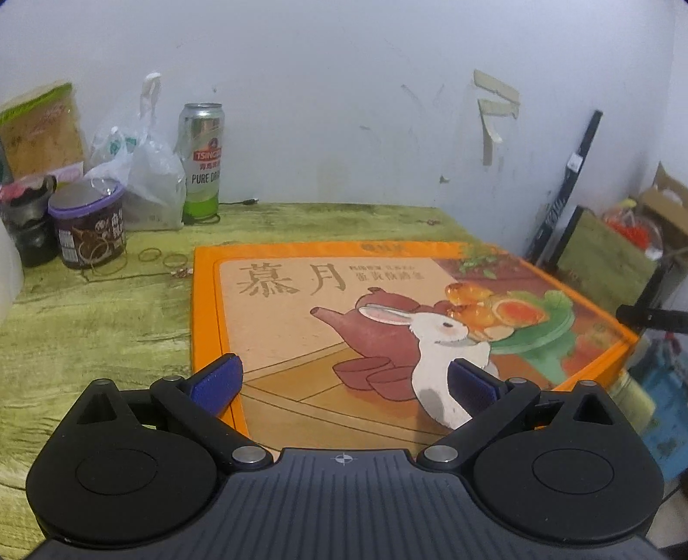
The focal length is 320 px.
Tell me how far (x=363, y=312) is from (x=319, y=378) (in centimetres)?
7.7

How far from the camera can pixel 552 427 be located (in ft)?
0.20

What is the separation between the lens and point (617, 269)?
639 mm

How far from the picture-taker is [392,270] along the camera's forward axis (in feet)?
0.97

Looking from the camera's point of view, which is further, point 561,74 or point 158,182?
point 561,74

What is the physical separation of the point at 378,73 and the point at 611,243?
735mm

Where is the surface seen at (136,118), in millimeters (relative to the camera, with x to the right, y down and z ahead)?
(-292, -228, 349)

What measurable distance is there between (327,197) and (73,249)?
1.407 feet

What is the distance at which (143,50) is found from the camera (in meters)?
0.30

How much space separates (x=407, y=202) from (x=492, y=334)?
48.2 centimetres

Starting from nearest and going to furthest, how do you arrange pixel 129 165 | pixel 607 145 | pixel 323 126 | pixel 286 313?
pixel 286 313 → pixel 129 165 → pixel 323 126 → pixel 607 145

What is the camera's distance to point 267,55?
391 mm

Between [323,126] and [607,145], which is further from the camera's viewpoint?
[607,145]

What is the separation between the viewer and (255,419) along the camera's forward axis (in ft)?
0.44

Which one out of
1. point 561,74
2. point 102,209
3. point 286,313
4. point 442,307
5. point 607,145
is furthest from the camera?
point 607,145

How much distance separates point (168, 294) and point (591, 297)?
96.7 centimetres

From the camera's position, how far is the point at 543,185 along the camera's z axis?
82.7 centimetres

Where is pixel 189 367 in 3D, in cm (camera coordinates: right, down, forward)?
(-12.6, 7.1, 23.7)

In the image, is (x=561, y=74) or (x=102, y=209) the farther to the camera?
(x=561, y=74)

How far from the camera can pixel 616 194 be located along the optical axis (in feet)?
3.48

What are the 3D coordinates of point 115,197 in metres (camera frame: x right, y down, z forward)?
(-0.262, -0.096, 0.299)

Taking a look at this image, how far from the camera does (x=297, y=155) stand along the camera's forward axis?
20.11 inches

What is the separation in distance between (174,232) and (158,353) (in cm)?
22.0
